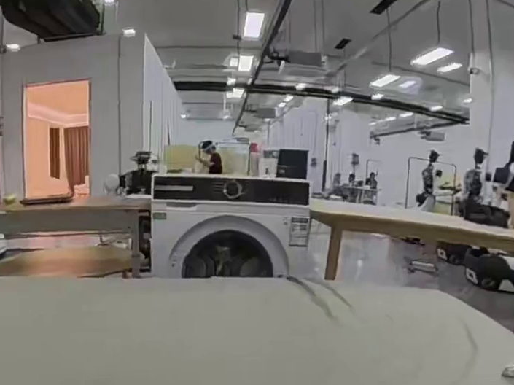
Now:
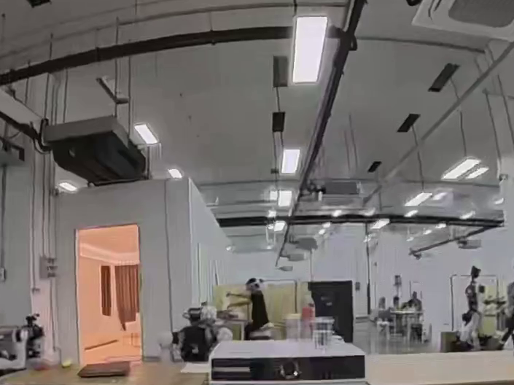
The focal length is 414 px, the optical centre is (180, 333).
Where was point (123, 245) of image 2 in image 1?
[73, 105]
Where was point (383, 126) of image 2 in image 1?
[356, 5]
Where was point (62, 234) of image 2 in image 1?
[9, 91]
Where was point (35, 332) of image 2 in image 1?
out of view
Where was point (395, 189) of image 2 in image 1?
[362, 69]
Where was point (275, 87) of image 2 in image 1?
out of view
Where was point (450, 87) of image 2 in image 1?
out of view
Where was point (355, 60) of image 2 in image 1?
out of view
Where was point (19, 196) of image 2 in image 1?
out of view
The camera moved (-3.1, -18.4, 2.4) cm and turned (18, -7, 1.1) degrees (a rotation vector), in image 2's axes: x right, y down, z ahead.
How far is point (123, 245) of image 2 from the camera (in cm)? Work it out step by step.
Match in image 1: (73, 105)
Lens distortion: too large to triangulate
Estimated depth ≈ 713.1 cm
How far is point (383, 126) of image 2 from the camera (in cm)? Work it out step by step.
Match in image 1: (356, 5)
Lens distortion: too large to triangulate
Estimated depth ≈ 770.0 cm
